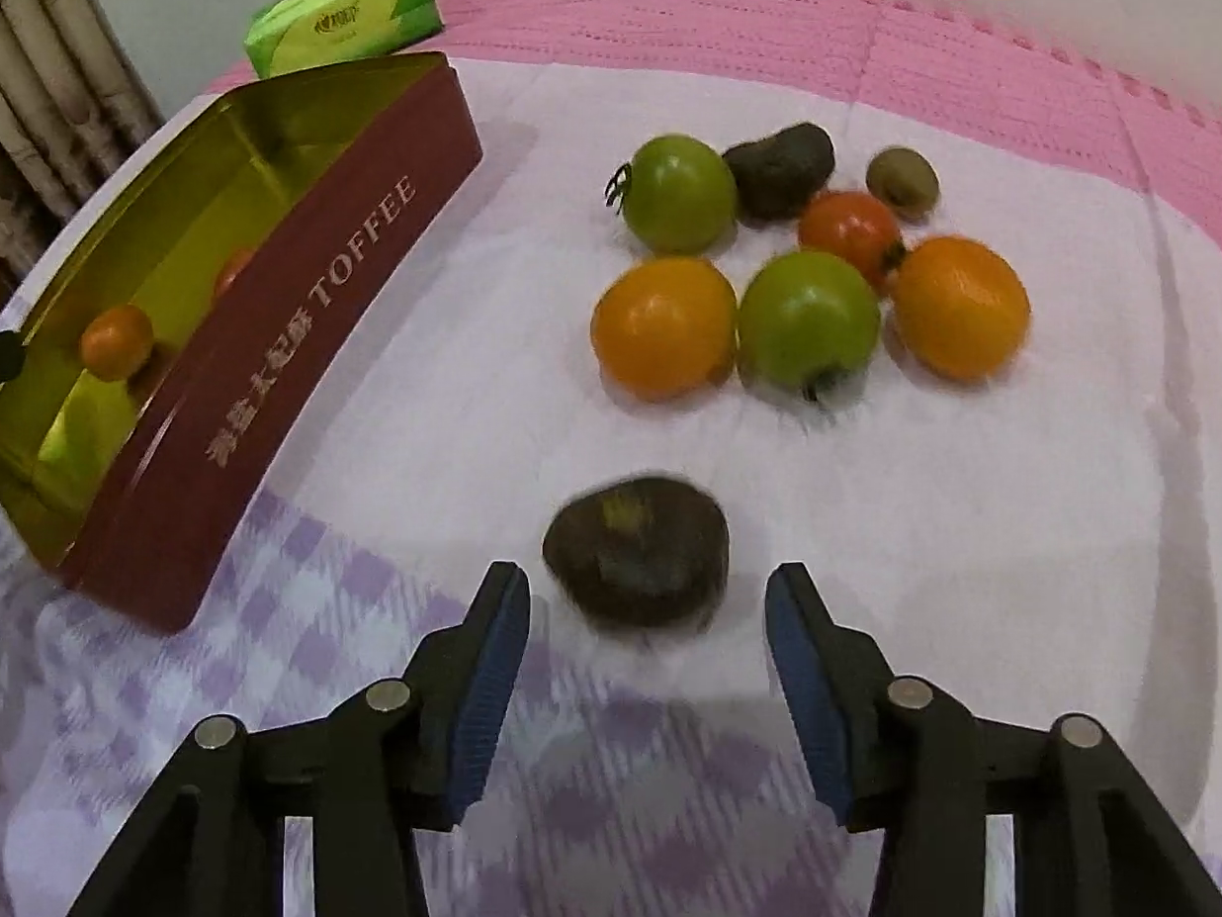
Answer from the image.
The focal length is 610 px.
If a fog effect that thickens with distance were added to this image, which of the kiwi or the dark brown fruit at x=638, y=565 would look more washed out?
The kiwi

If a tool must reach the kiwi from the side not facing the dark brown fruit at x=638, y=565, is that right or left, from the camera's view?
Right

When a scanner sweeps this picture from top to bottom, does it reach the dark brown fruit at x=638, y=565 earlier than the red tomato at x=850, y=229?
No

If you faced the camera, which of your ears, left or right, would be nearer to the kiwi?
Left

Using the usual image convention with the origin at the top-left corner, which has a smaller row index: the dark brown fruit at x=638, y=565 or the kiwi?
The kiwi

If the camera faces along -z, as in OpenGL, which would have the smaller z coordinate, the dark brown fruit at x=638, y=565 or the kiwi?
The kiwi

